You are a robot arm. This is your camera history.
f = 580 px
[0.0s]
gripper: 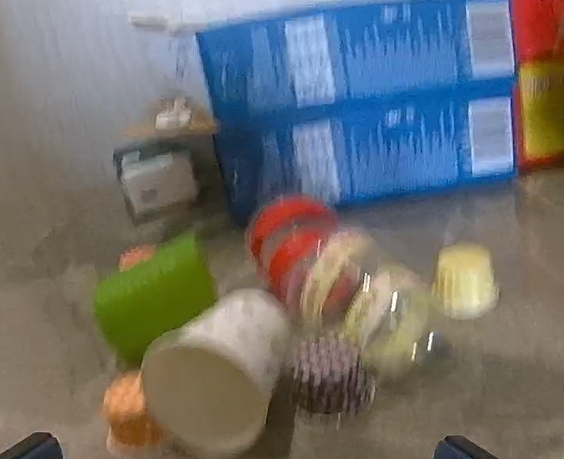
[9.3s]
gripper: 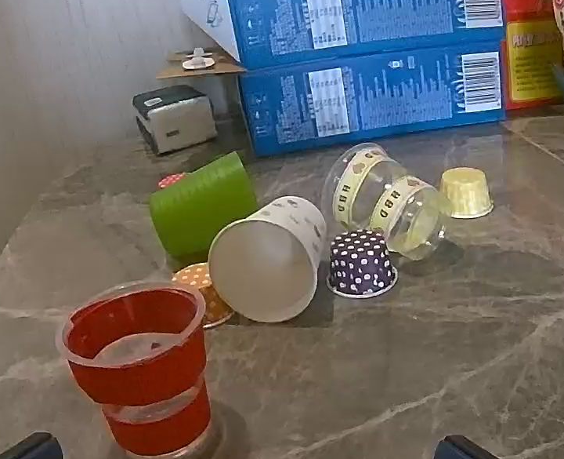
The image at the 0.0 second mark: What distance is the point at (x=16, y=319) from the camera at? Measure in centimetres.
Roughly 48.5 cm.
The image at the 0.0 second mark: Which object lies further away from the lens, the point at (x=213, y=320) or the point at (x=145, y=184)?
The point at (x=145, y=184) is deeper.
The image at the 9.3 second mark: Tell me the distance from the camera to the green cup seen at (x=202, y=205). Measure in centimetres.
Close to 43.9 cm.
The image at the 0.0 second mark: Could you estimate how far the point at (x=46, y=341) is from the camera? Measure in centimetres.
I'd say 43.7 cm.
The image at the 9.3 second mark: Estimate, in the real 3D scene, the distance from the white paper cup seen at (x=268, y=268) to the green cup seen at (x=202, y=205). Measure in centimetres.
About 10.8 cm apart.
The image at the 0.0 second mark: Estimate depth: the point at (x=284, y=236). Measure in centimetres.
The camera is 39.7 cm from the point at (x=284, y=236).
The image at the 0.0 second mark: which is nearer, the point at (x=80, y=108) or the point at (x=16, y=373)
The nearer one is the point at (x=16, y=373).
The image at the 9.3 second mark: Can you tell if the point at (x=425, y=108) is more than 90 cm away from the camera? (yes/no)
No.
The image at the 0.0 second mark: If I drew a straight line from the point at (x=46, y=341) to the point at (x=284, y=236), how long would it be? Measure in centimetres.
I'd say 21.1 cm.
